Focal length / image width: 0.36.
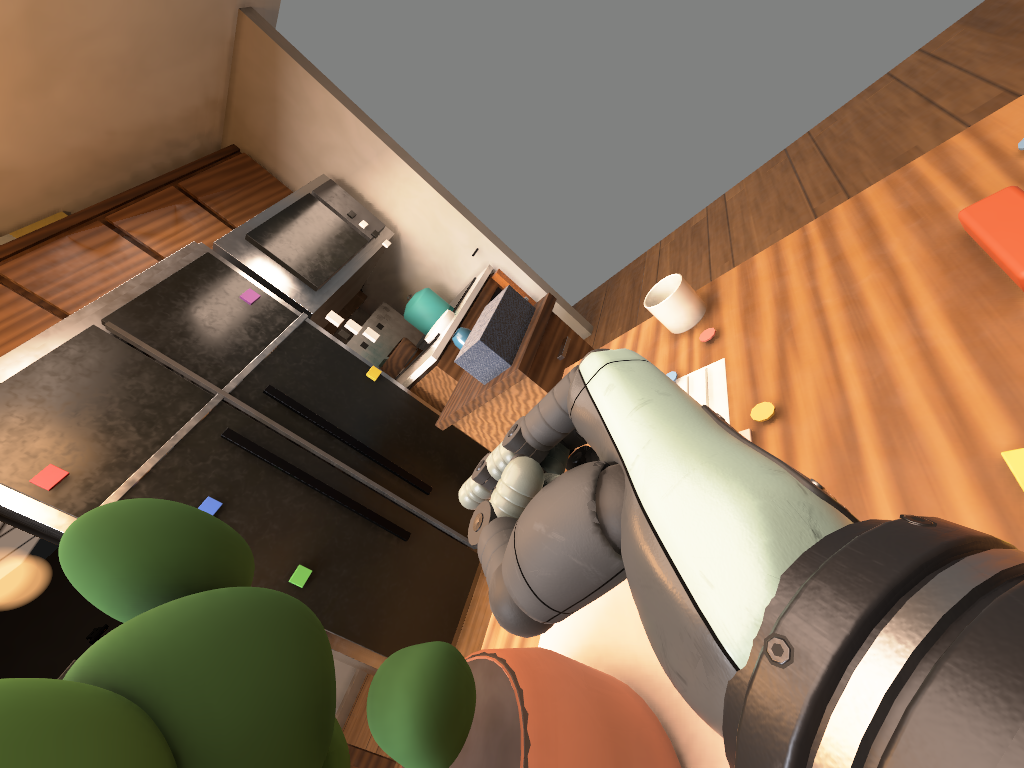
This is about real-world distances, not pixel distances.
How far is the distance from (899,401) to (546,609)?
52.7 cm

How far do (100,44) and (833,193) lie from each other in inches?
131.59

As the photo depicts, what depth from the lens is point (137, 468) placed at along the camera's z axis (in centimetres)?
152.5

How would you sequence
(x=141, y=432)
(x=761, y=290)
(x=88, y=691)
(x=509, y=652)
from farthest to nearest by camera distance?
(x=141, y=432)
(x=761, y=290)
(x=509, y=652)
(x=88, y=691)

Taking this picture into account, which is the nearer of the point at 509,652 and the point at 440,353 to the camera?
the point at 509,652

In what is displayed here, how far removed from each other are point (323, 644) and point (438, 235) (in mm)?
2855

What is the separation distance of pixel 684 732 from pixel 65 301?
9.302 feet

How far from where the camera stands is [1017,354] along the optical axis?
382mm

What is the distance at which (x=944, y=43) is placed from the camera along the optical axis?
1.959 m

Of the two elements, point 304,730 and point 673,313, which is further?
point 673,313

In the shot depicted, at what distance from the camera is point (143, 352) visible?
1710mm

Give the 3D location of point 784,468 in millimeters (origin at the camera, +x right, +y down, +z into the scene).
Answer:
(54, 17, 80)

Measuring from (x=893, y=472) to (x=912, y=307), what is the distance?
227mm

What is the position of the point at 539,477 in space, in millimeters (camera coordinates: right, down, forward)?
(10, 35, 149)

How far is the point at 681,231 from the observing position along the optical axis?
2978 millimetres

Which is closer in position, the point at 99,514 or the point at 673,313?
the point at 99,514

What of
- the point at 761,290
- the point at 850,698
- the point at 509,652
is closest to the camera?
the point at 850,698

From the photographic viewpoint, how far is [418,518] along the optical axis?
2113 mm

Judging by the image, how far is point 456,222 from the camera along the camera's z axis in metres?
2.741

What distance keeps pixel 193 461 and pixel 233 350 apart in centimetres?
53.6

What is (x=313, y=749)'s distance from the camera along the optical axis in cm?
28.4

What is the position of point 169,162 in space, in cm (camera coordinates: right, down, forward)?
(-215.7, -139.5, 253.7)

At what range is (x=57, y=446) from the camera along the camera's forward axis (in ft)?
4.660
